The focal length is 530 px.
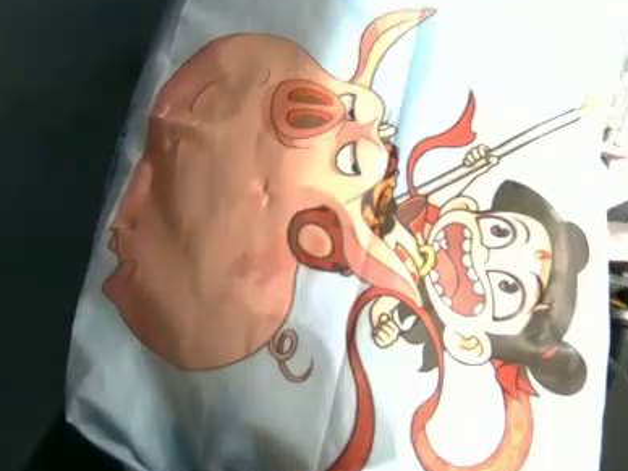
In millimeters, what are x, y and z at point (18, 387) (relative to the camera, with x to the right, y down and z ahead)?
(-116, 60, 203)

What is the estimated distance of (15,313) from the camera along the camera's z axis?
212 millimetres

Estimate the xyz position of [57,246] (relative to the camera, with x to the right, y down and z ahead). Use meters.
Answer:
(-0.109, 0.005, 0.221)

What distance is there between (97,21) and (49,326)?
0.146 metres

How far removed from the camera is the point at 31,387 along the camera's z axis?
20.3 centimetres

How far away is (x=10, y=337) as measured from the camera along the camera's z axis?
209mm

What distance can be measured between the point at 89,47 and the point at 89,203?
3.10 inches

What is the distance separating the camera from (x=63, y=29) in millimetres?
253

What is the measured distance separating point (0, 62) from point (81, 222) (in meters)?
0.091

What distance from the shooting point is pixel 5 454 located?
0.195 meters

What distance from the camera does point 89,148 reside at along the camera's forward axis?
0.774ft

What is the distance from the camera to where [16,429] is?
19.7 cm

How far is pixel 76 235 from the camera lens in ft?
0.733

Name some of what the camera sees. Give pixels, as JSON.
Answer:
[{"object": "pack", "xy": [314, 227]}]

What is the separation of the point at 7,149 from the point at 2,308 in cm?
7.2
